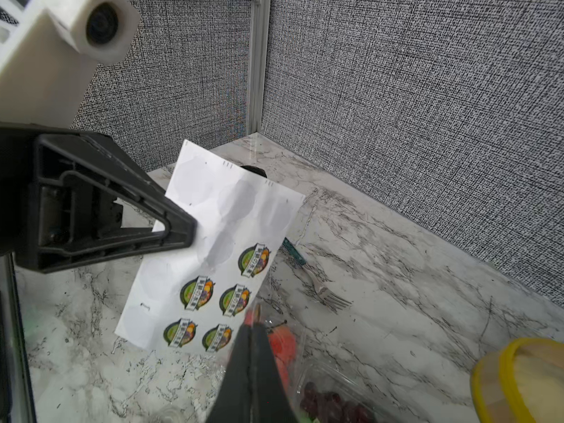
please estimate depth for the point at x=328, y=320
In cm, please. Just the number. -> 40.7
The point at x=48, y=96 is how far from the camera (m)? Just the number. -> 0.101
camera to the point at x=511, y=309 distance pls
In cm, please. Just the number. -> 47.9
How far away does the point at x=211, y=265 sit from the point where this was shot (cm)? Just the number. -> 12.6
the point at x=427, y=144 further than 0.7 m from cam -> no
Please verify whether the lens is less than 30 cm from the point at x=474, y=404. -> no
